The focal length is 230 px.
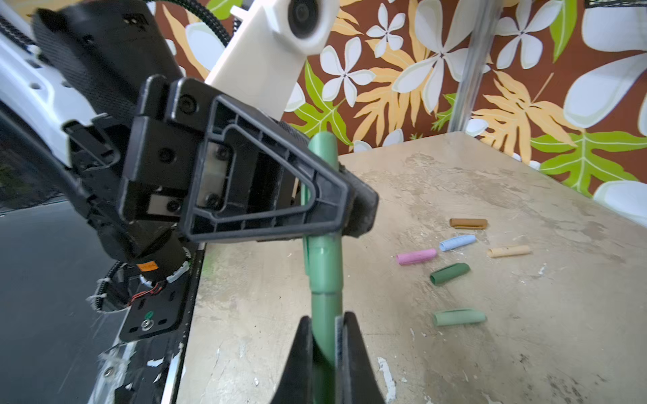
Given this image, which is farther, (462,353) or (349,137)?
(349,137)

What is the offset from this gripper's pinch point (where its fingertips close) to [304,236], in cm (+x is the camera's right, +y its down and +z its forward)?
(-0.6, -3.8, -0.8)

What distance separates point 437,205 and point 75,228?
0.737 m

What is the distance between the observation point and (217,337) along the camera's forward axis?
0.288 m

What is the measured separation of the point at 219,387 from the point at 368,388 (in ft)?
0.874

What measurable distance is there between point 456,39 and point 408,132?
0.241 m

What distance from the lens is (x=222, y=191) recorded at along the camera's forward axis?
0.357 ft

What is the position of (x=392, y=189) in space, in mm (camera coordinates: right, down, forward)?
(149, -22, 491)

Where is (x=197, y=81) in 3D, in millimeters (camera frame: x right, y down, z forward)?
(-54, -48, 99)

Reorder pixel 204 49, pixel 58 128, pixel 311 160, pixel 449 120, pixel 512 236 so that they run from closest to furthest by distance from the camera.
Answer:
pixel 311 160
pixel 58 128
pixel 512 236
pixel 204 49
pixel 449 120

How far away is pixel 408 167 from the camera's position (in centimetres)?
55.1

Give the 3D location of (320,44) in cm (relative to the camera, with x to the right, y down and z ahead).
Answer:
(-0.1, -8.4, 13.1)

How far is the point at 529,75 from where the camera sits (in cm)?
51.6

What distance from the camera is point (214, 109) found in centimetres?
10.3

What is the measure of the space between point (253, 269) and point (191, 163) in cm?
28.5

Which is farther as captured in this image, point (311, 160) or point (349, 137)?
point (349, 137)

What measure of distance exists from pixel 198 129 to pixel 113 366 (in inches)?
13.02

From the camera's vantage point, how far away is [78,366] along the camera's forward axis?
273mm

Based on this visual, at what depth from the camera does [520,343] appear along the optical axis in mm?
256

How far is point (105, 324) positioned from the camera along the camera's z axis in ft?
1.016

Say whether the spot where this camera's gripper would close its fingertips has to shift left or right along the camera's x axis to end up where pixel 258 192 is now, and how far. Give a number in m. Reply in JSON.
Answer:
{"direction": "left", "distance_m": 0.033}

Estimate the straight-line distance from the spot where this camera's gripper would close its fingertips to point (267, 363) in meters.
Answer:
0.219

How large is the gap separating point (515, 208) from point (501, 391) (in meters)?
0.308

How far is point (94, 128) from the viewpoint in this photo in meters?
0.187

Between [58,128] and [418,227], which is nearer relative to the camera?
[58,128]

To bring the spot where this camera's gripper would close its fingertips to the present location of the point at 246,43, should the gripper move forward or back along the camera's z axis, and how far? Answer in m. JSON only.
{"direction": "forward", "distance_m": 0.026}

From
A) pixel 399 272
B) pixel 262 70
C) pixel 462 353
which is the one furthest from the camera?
pixel 399 272
